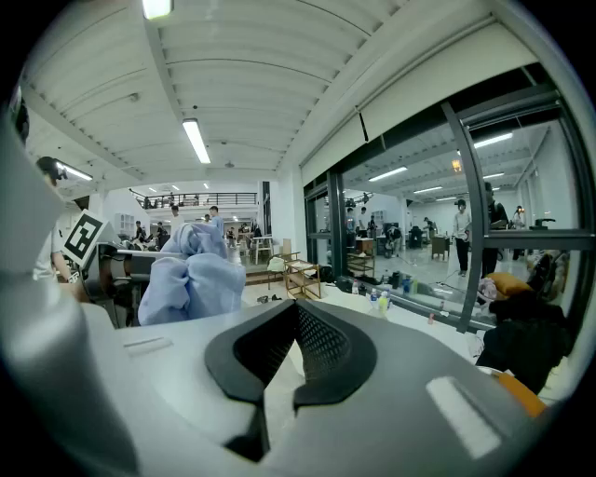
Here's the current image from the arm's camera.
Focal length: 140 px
Depth reading at point x=303, y=187?
A) 5.23m
B) 2.85m
C) 9.58m
D) 17.56m
B
How much extra distance from the camera does point x=256, y=259 have compared with point x=304, y=210?
A) 1.43m
B) 0.91m
B
depth of point x=195, y=208 relative to point x=279, y=153, how much more
A) 2.40m
B) 1.46m
C) 6.47m
D) 3.94m
B
Straight-line distance, the cloth at x=191, y=275 to point x=303, y=187?
A) 2.92m
B) 4.13m
A
How far is the cloth at x=191, y=275 from me, looking through this camera?
A) 0.22m
B) 0.14m
B
Where along the depth axis is point x=375, y=118, counting from the camera?
A) 1.06m
B) 0.55m
A
Find the distance between point x=409, y=308 and the camera.
A) 0.60m
B) 1.01m
B
